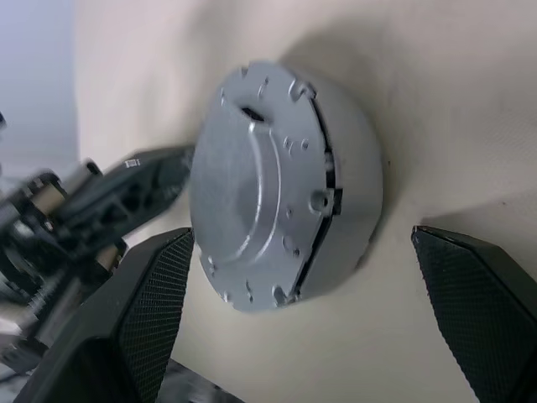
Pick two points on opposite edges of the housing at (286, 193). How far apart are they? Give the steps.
True size ≈ 6.9 cm
Endpoints: (286, 67), (286, 306)
Size in the image = 306 − 67 = 239 px
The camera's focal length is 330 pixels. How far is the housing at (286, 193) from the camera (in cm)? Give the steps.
Depth = focal length × true size / size in the image = 330 × 6.9 / 239 = 9.5 cm
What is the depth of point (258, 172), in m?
0.096
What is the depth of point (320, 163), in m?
0.086
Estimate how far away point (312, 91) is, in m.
0.088
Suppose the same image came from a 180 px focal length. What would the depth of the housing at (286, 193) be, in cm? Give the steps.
Depth = focal length × true size / size in the image = 180 × 6.9 / 239 = 5.2 cm
